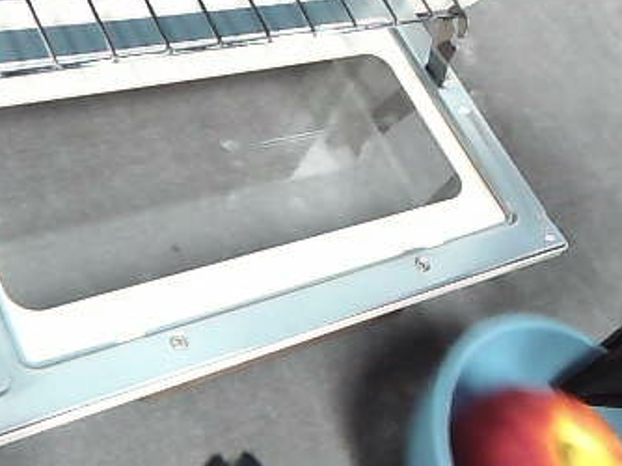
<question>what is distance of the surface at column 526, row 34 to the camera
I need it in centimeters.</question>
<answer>57.6</answer>
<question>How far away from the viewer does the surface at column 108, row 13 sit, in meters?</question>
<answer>0.365</answer>
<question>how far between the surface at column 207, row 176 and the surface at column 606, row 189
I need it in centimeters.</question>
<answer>25.5</answer>
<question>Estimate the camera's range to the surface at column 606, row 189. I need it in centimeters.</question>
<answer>52.7</answer>
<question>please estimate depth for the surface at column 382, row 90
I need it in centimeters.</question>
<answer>49.1</answer>
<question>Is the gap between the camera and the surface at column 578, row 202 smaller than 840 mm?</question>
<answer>Yes</answer>
